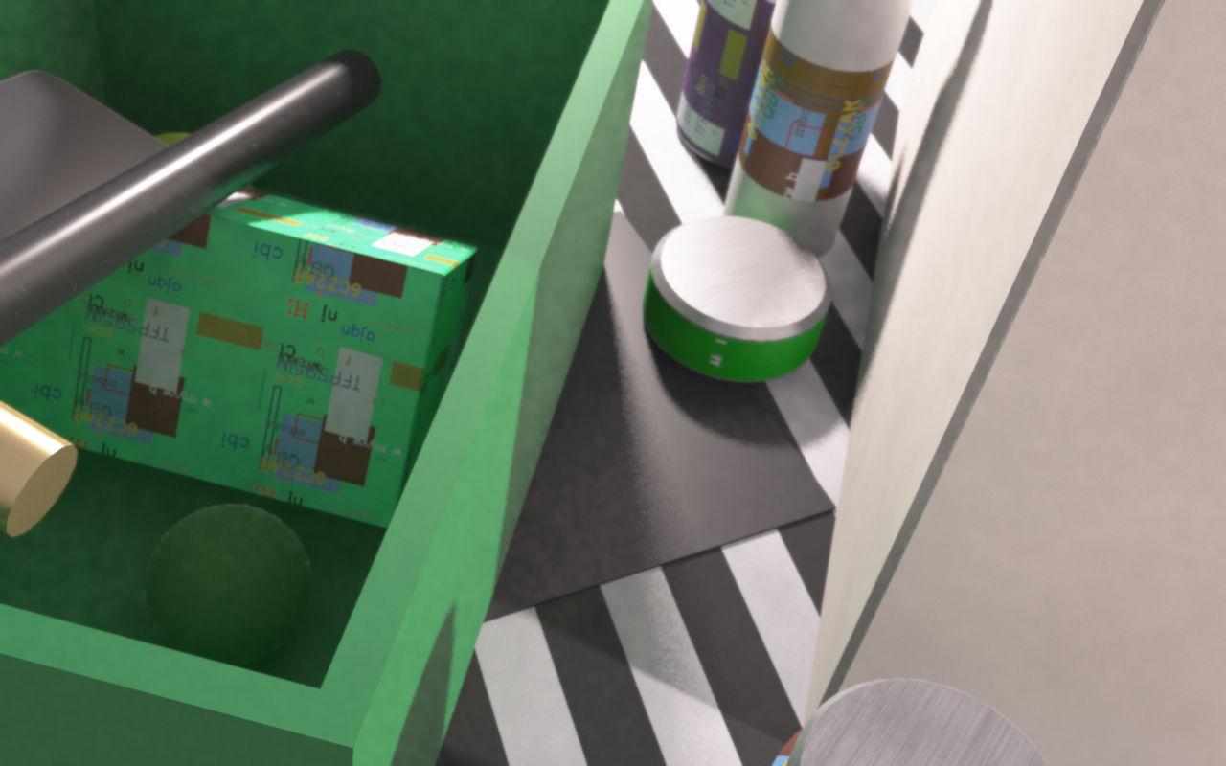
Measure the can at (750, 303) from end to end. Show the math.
True span ~ 8.2 cm
Edges: (649, 270), (821, 327)
Apparent span = sqrt((821 - 649)**2 + (327 - 270)**2) = 181 px
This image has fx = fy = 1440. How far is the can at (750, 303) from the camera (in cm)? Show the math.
Depth = focal length * true span / apparent span = 1440 * 8.2 / 181 = 65.2 cm
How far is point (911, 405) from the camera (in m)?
0.487
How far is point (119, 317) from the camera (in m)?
0.522
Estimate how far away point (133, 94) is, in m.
0.679
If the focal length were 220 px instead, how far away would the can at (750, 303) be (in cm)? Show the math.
Depth = focal length * true span / apparent span = 220 * 8.2 / 181 = 10.0 cm
